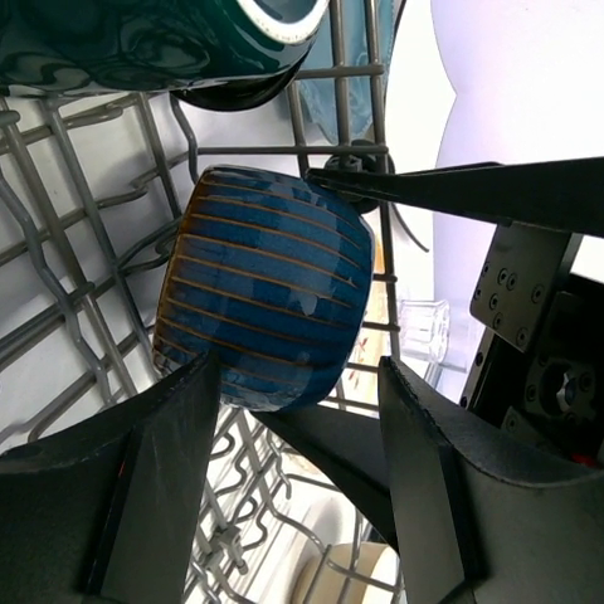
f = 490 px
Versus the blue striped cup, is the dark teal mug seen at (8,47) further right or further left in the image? left
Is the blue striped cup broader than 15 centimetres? No
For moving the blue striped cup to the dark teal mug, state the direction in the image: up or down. up
